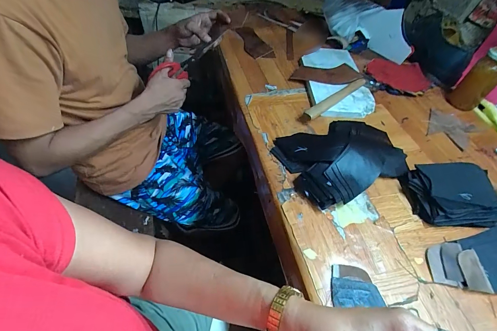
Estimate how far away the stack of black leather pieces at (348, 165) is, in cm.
52.5
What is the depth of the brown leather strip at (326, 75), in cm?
70.3
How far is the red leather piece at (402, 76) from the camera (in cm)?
76.8
